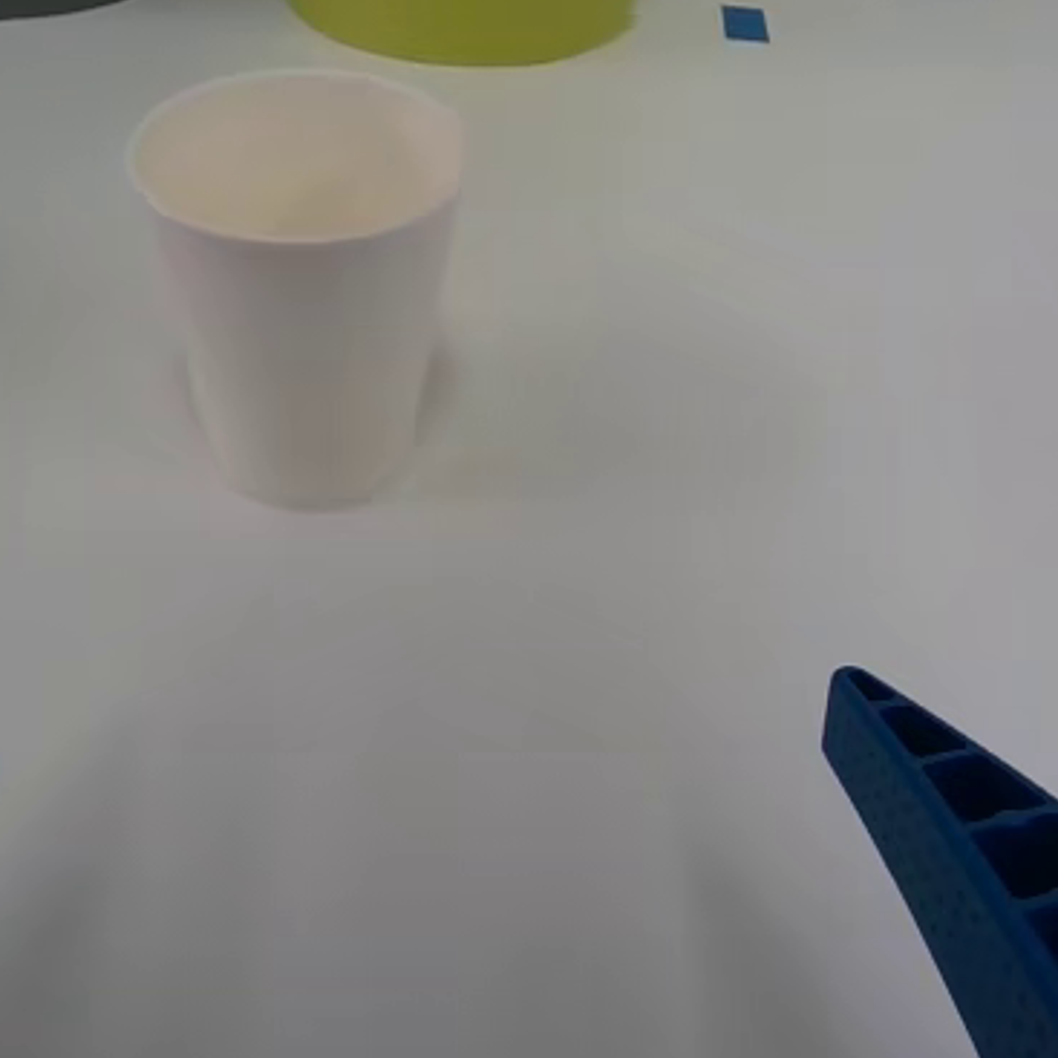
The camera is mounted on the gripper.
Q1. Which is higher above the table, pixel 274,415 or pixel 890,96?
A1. pixel 274,415

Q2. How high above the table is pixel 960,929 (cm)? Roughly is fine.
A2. 9

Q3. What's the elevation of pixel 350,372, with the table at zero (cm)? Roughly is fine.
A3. 5

